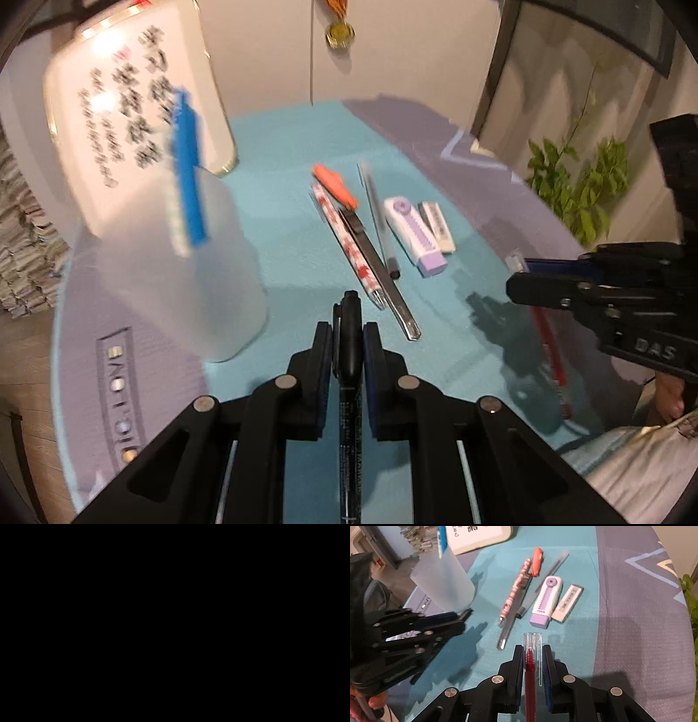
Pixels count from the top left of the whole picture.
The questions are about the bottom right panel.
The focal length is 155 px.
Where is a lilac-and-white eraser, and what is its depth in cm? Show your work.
Location: (546, 598)
Endpoints: (537, 597), (556, 605)
Size in the image = sqrt((556 - 537)^2 + (605 - 597)^2) = 21 px
Actual size ≈ 2.7 cm
Distance = focal length * actual size / size in the image = 155 * 2.7 / 21 = 19.9 cm
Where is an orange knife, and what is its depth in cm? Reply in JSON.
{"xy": [537, 561], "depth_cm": 24.8}
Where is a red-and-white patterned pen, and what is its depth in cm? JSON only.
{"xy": [514, 594], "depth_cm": 22.1}
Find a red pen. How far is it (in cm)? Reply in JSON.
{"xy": [531, 679], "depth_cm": 10.4}
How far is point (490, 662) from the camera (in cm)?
17.6
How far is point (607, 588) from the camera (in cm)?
19.9
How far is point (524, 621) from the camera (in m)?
0.199
